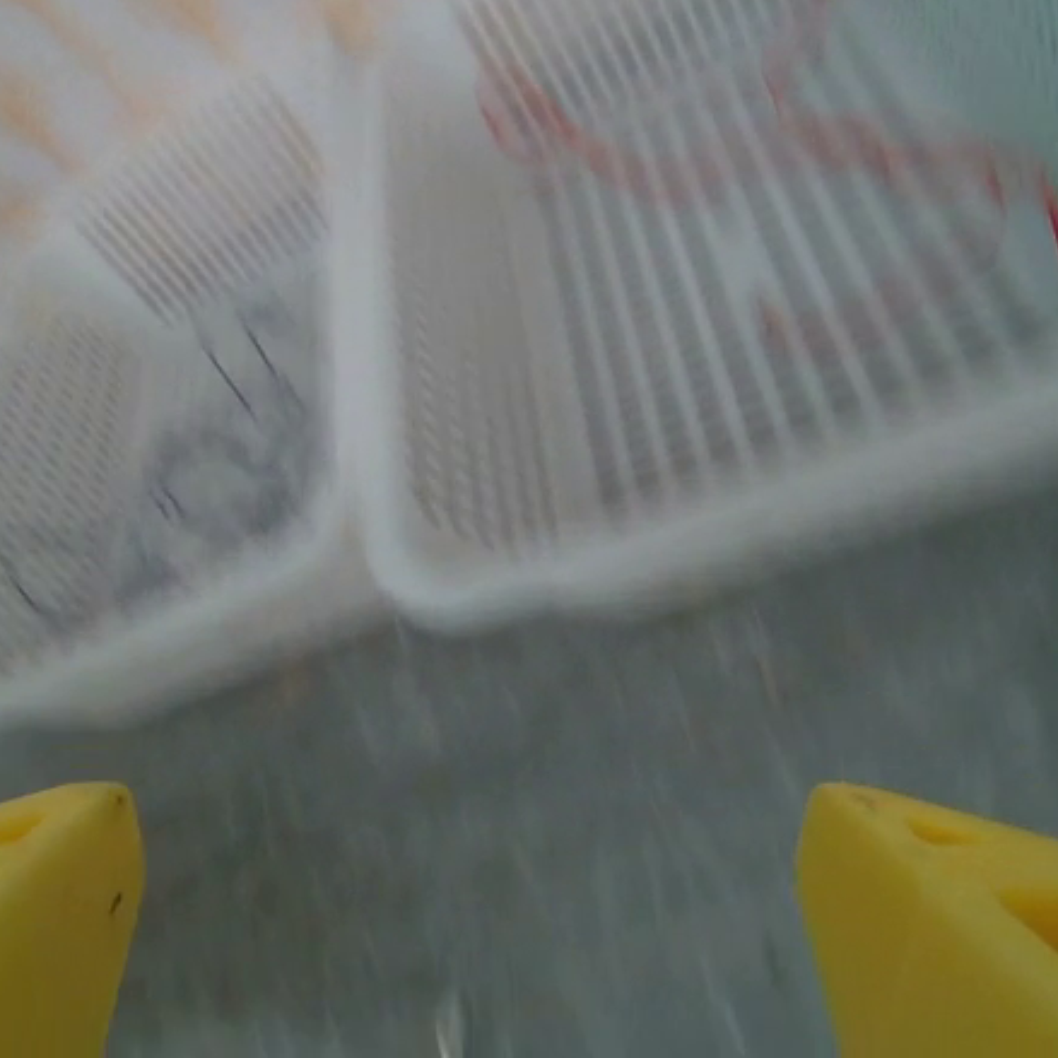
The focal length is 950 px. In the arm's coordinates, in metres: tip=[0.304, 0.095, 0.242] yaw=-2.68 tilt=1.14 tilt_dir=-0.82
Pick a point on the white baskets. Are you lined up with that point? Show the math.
White baskets: at (745, 516)
Where the gripper would land if it went straight down: (913, 1003)
Gap right in the picture ~ 0.005 m (measured parallel to the ground, though from here the point appears left of the landing spot)
Gap up in the picture ~ 0.099 m
Picture right, in the arm's axes = (cos(yaw), sin(yaw)) = (cos(-2.68), sin(-2.68)) = (-0.895, -0.445)
Picture up, in the arm's axes = (-sin(yaw), cos(yaw)) = (0.445, -0.895)
Move = gap right * picture right + gap up * picture up = 0.005 * (-0.895, -0.445) + 0.099 * (0.445, -0.895) = (0.040, -0.091) m
Goal = tip + move = (0.304, 0.095) + (0.040, -0.091) = (0.344, 0.004) m
Distance to move = sqrt(0.040**2 + (-0.091)**2) = 0.099 m
Lined up (within 0.02 m)? 0.099 >= 0.02, so no
